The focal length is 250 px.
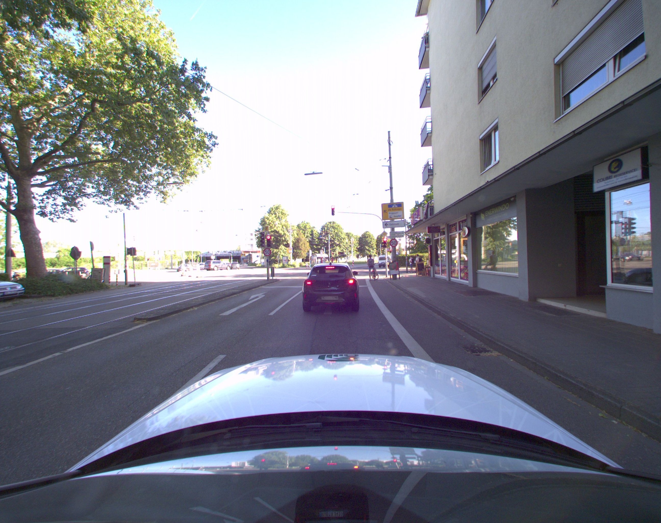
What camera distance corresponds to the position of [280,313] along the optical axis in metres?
7.18

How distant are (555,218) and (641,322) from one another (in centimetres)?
356

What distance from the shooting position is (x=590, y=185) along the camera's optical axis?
4968 millimetres

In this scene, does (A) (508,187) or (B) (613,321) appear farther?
(A) (508,187)

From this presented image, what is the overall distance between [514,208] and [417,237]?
33.4m

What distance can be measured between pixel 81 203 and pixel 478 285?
25.3 m

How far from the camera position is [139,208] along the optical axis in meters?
21.5

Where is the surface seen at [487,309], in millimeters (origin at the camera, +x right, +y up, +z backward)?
(3916, -1252, -6357)

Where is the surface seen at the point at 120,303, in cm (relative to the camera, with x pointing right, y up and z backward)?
(-827, -165, -953)

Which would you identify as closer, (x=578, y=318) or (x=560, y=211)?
(x=578, y=318)

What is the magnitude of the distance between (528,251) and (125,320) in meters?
11.1

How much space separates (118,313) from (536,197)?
41.8 ft

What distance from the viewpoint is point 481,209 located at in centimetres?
996

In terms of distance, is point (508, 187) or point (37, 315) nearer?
point (508, 187)

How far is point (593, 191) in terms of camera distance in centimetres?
501

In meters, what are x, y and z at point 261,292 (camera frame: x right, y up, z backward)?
(-3.71, -1.57, -12.36)

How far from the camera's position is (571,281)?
6932 mm

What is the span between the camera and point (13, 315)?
786 centimetres

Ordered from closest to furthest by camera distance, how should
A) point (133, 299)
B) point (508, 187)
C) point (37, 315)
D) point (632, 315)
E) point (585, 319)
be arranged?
point (632, 315) < point (585, 319) < point (508, 187) < point (37, 315) < point (133, 299)

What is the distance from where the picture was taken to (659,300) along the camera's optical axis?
3936 millimetres

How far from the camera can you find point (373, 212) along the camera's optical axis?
17.6 metres

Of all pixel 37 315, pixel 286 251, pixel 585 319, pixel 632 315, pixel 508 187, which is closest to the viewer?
pixel 632 315

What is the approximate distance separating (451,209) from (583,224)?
382 centimetres
